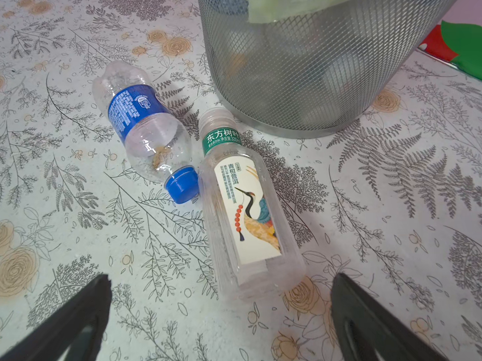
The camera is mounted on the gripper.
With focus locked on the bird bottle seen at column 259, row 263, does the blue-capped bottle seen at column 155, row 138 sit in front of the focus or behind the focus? behind the focus
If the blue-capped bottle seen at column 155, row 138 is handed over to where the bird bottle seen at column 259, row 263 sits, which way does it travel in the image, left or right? right
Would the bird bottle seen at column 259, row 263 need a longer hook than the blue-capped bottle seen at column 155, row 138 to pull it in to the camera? no
